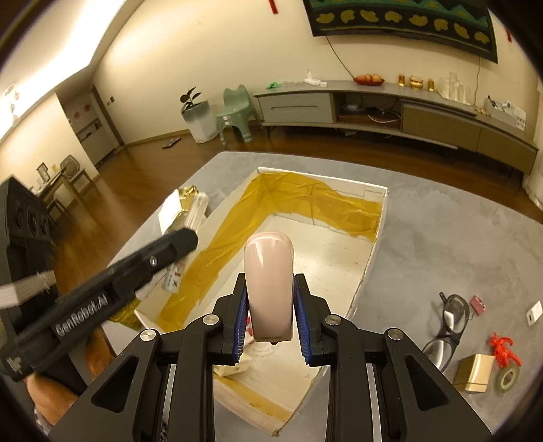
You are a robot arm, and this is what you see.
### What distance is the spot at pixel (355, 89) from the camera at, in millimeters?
It's 1077 millimeters away.

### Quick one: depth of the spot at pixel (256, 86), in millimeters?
Estimated at 1704 millimeters.

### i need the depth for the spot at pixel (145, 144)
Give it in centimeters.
I'd say 336.5 centimeters.

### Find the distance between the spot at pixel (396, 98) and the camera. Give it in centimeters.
114.0 centimeters or so.

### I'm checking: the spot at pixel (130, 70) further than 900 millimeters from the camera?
Yes

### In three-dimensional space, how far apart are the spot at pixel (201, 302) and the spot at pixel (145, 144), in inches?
roughly 164.8 inches

